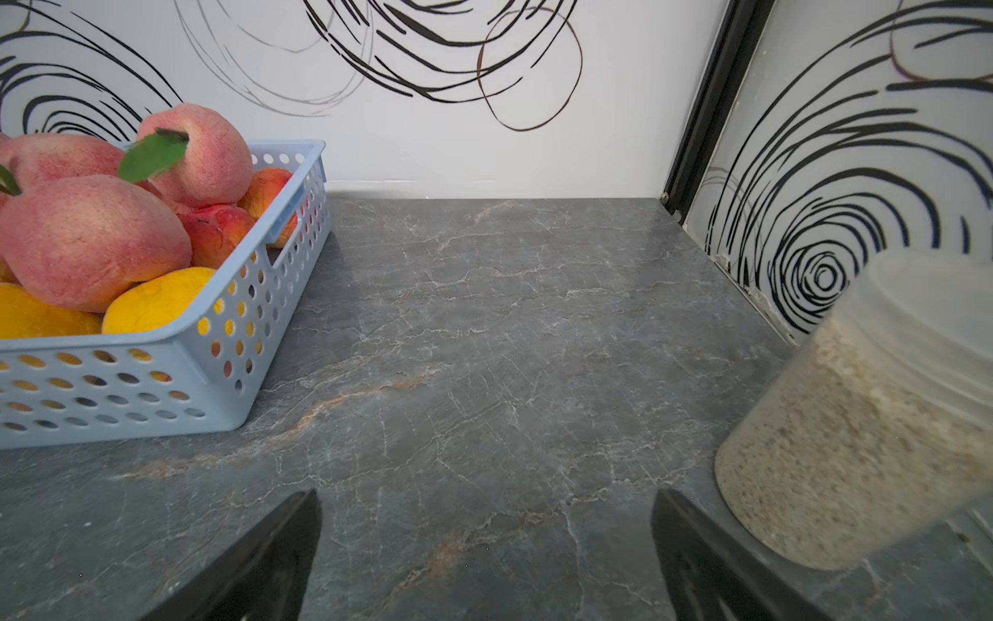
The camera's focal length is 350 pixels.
Q: Is the green leaf @ <156, 151> on the left or right of the gripper as seen in the photo?
A: Left.
Q: Which way in the onboard image, up or down, gets the tool pointing at the peach @ <208, 177>?
A: Up.
Q: would 16 in of forward travel leave the gripper short of the peach @ <208, 177>
(yes/no)
A: No.
